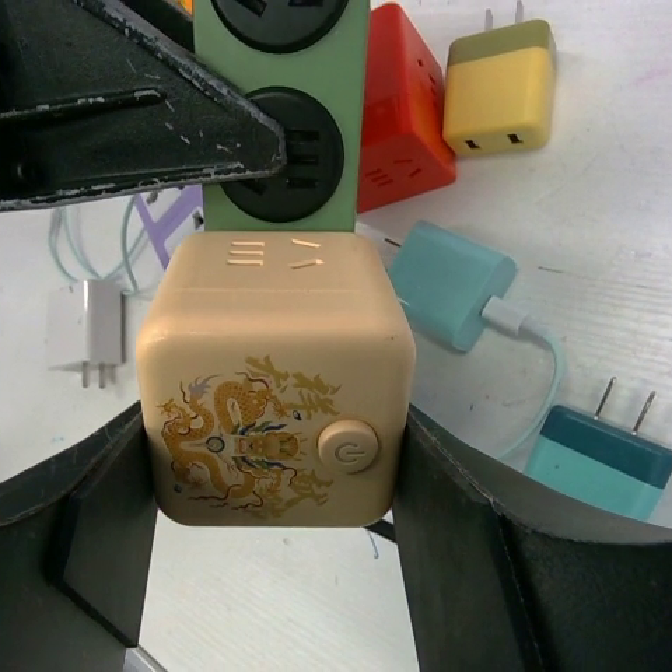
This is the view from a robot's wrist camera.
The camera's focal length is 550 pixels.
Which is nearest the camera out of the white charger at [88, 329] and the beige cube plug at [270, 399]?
The beige cube plug
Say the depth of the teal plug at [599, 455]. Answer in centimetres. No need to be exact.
19 cm
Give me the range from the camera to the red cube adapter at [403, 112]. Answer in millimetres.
211 mm
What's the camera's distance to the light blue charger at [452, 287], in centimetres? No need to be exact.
22 cm
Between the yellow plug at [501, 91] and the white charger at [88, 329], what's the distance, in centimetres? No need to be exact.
27 cm
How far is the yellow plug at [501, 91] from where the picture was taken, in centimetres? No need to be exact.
22 cm
